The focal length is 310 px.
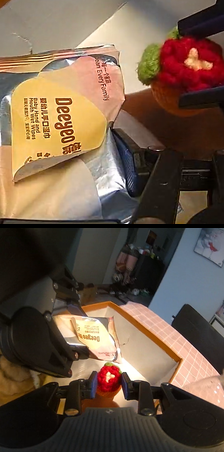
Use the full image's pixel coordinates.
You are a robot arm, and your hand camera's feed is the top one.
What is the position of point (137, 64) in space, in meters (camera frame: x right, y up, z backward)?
(0.022, 0.040, -0.263)

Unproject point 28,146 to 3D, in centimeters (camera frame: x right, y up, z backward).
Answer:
(-3.4, -1.5, -12.7)

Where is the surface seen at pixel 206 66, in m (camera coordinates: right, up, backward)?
(0.033, 0.015, -0.103)

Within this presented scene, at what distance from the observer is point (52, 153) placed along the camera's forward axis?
0.128 meters

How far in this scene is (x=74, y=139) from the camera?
133 mm

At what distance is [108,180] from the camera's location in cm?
12.6

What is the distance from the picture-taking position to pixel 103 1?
26.6 cm

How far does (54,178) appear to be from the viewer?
0.422 ft

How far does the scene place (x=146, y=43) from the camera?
264 mm

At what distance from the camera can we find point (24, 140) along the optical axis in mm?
128

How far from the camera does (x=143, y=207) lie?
0.242 feet

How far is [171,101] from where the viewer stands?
0.114m
